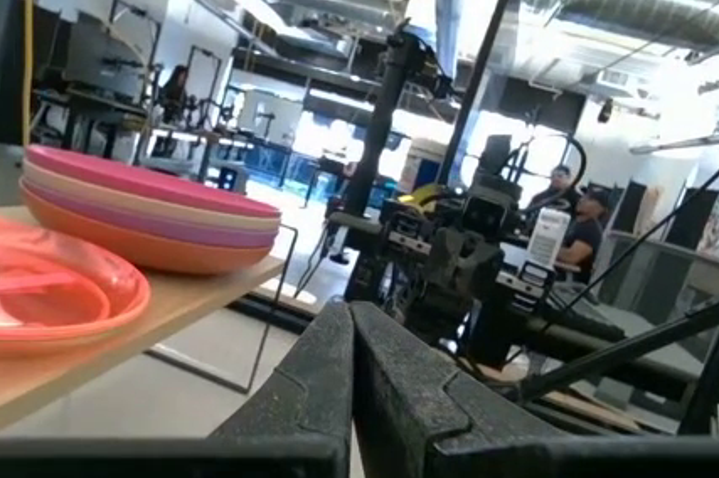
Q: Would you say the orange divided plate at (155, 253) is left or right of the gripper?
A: left
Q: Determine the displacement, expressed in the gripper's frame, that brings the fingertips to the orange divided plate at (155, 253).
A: left 4.1 inches, down 2.8 inches, forward 9.0 inches
